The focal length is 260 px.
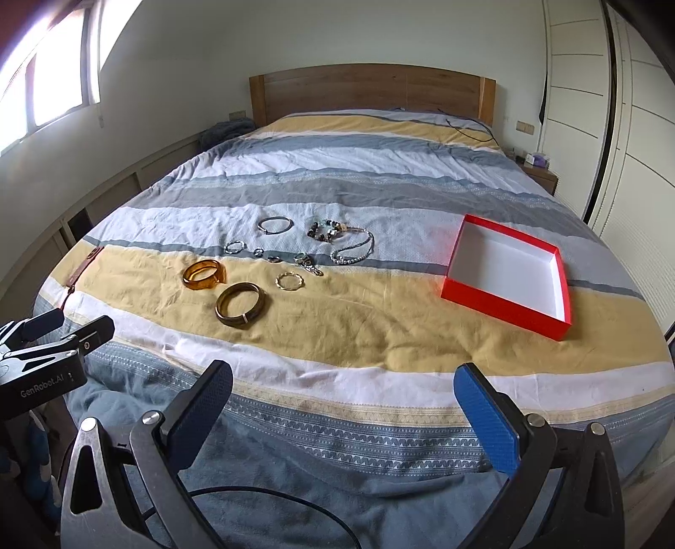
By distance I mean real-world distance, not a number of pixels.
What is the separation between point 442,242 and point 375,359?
0.865 ft

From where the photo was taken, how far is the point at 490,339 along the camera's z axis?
0.924 ft

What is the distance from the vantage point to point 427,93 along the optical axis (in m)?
1.385

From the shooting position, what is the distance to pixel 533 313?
27.1 cm

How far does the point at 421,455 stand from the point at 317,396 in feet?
0.393

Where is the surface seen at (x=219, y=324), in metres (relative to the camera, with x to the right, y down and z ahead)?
(-0.165, 0.049, 0.316)

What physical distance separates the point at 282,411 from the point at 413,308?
0.204 m

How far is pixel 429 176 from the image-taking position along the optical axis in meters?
0.702

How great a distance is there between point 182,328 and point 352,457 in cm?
27.9

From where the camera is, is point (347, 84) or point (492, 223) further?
point (347, 84)

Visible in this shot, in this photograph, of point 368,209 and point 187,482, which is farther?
point 368,209

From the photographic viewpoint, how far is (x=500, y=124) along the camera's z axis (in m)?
1.440

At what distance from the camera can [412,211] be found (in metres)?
0.521

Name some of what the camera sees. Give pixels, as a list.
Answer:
- thin gold ring bracelet (289, 281)
- beaded bracelet (333, 232)
- dark brown bangle (241, 311)
- black cable (460, 130)
- bead necklace (355, 251)
- silver bangle (275, 224)

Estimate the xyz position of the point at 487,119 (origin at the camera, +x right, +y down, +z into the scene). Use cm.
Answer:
(104.1, -121.8, 138.3)

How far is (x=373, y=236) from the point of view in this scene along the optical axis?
460mm

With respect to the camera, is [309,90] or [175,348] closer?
[175,348]

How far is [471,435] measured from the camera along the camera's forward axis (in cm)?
19.5
